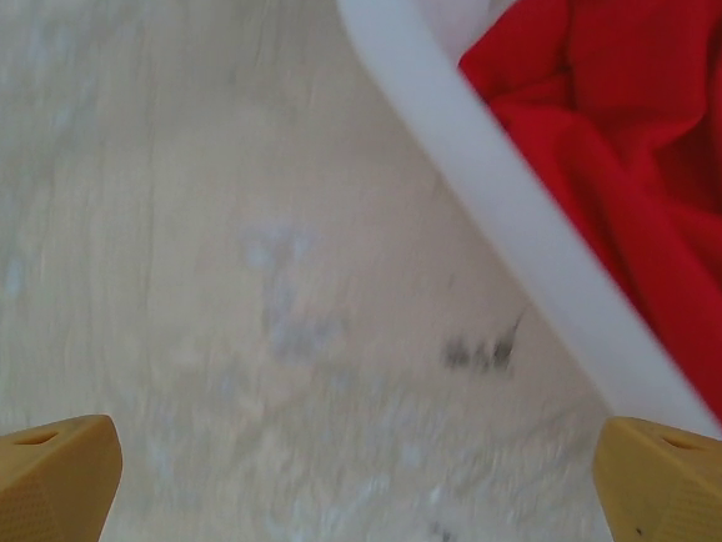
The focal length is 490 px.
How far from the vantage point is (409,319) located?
198mm

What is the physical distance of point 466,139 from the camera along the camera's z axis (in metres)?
0.196

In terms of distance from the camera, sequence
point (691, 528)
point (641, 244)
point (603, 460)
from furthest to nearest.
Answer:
1. point (641, 244)
2. point (603, 460)
3. point (691, 528)

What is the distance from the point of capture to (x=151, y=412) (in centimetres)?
20.4

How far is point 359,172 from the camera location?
0.198 m

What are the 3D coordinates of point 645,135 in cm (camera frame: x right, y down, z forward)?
(11.1, -5.3, 19.2)

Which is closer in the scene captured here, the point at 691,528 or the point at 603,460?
the point at 691,528

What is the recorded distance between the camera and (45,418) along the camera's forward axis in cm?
20.6

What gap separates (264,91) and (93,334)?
12.4 centimetres

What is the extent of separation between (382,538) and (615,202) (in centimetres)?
16.1

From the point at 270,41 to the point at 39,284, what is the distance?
0.463 feet

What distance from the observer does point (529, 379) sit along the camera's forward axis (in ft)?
0.641

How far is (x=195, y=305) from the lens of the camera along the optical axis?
202 millimetres

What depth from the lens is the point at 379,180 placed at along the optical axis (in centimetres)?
19.8

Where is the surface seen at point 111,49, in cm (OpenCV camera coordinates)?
(-10.5, -9.4, 20.3)

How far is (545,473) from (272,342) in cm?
12.0

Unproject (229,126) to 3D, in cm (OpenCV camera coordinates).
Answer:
(-5.4, -6.0, 20.1)

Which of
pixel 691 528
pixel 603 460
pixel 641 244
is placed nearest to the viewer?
pixel 691 528

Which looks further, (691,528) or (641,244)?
(641,244)

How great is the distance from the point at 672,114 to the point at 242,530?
23.9 cm

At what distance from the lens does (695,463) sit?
73mm

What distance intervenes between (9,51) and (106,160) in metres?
0.065
